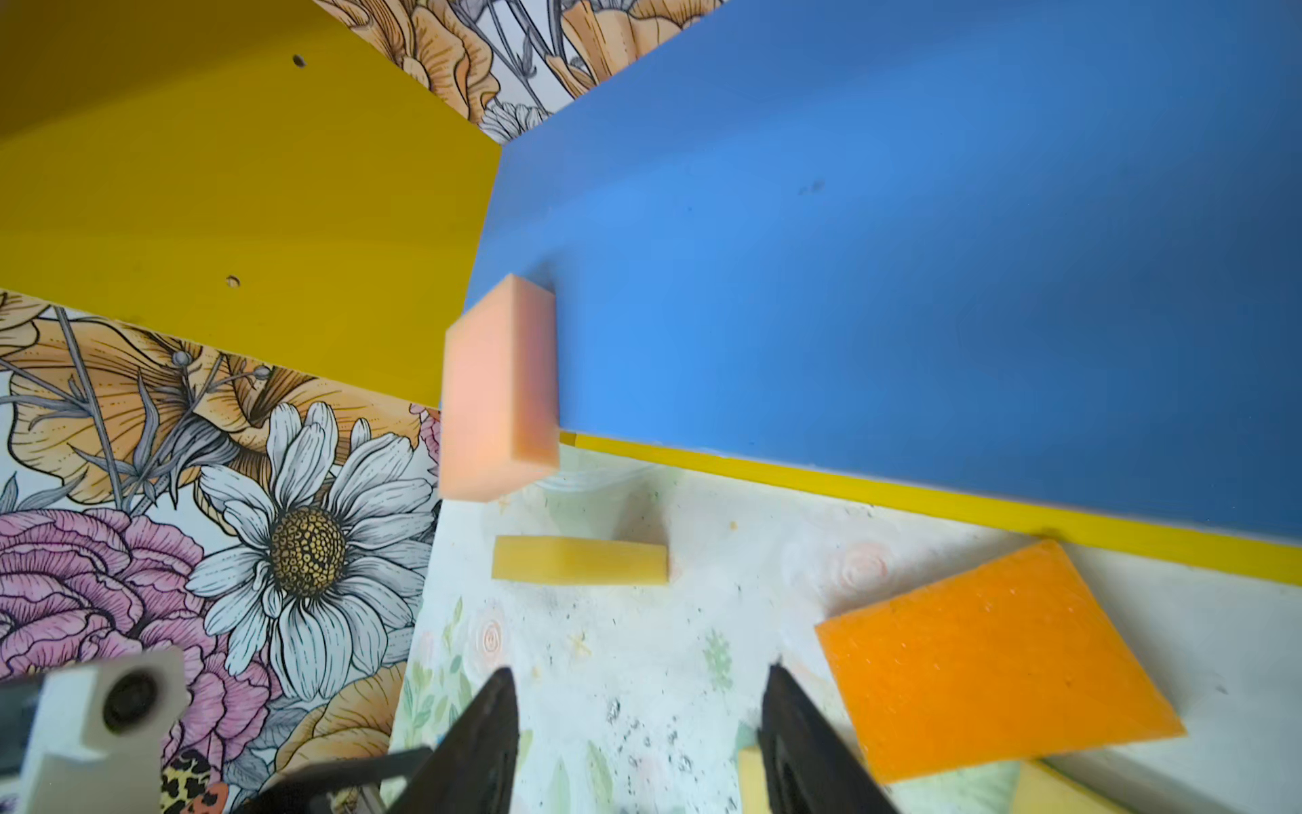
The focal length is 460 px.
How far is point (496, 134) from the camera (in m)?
0.51
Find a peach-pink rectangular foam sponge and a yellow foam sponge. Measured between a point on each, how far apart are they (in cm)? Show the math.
Peach-pink rectangular foam sponge: at (499, 448), depth ≈ 21.5 cm
Yellow foam sponge: at (549, 561), depth ≈ 26.9 cm
Offset across the image ≈ 6.6 cm
Depth offset = 26.9 − 21.5 = 5.4 cm
Straight-line distance = √(offset across the image² + depth offset²) = √(6.6² + 5.4²) = 8.5 cm
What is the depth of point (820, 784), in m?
0.06
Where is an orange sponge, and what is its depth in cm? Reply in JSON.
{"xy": [987, 668], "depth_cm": 19.9}
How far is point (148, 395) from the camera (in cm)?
45.5
